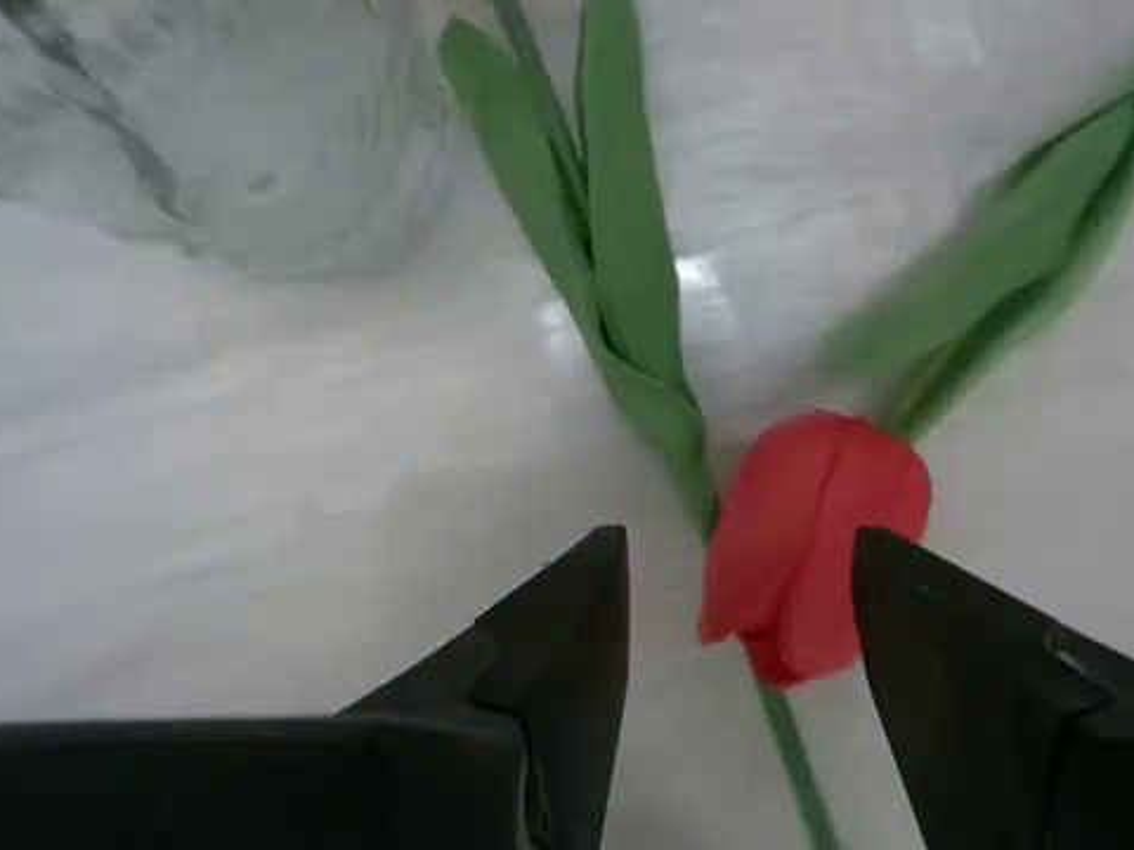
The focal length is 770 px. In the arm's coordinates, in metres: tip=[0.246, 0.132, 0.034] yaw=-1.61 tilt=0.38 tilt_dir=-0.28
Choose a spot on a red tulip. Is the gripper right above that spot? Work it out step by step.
Red tulip: at (813, 544)
Spot straight below the gripper: (730, 555)
Gap right in the picture ≈ 0.013 m
Gap up in the picture ≈ 0.002 m
Picture right, in the arm's axes = (cos(yaw), sin(yaw)) = (cos(-1.61), sin(-1.61)) = (-0.039, -0.999)
Picture up, in the arm's axes = (-sin(yaw), cos(yaw)) = (0.999, -0.039)
Move = gap right × picture right + gap up × picture up = 0.013 × (-0.039, -0.999) + 0.002 × (0.999, -0.039) = (0.001, -0.013) m
New position = tip + move = (0.246, 0.132) + (0.001, -0.013) = (0.247, 0.119) m
Distance to move = √(0.001² + (-0.013)²) = 0.013 m
Lined up (within 0.02 m)? 0.013 < 0.02, so yes
